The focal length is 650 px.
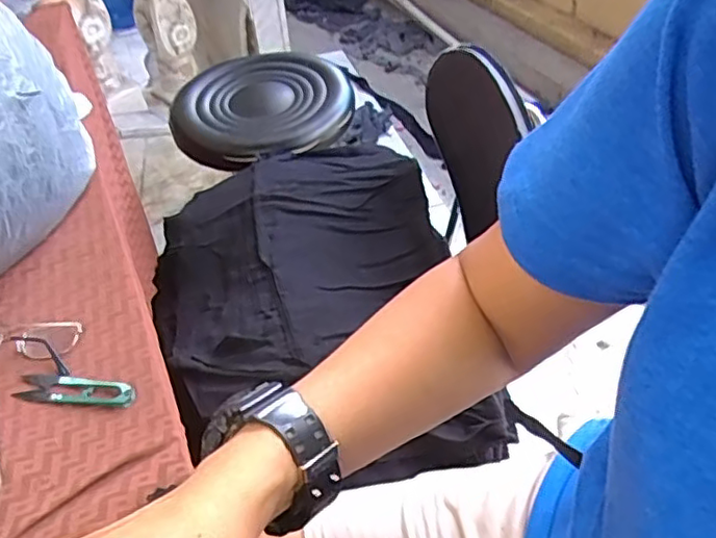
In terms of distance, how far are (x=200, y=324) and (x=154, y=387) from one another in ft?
0.573

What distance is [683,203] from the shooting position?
0.263 meters

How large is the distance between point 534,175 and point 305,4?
90.96 inches

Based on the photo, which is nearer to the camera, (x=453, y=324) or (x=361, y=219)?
(x=453, y=324)

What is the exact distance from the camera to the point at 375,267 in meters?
0.710

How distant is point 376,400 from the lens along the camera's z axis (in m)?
0.334

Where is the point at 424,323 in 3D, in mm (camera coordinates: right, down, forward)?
(36, 30, 366)

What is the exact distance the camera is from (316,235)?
0.742 m

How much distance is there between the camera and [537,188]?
0.330 meters

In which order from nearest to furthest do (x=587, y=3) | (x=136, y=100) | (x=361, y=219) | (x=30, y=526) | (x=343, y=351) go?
1. (x=343, y=351)
2. (x=30, y=526)
3. (x=361, y=219)
4. (x=136, y=100)
5. (x=587, y=3)

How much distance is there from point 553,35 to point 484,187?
4.688ft

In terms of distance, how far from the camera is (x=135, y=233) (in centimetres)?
107.0

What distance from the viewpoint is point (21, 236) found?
23.52 inches

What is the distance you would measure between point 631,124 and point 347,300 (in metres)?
0.436

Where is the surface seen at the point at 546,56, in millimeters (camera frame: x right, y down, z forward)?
(526, -595, 1868)

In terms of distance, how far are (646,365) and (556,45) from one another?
1.862m

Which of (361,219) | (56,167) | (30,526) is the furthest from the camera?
(361,219)

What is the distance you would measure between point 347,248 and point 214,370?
8.11 inches

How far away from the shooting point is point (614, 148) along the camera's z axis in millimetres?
283

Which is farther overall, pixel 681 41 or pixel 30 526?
pixel 30 526

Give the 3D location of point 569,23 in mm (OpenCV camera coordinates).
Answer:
(612, -714, 1941)

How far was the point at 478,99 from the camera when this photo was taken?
2.389 ft

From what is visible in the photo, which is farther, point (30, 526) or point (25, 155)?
point (25, 155)
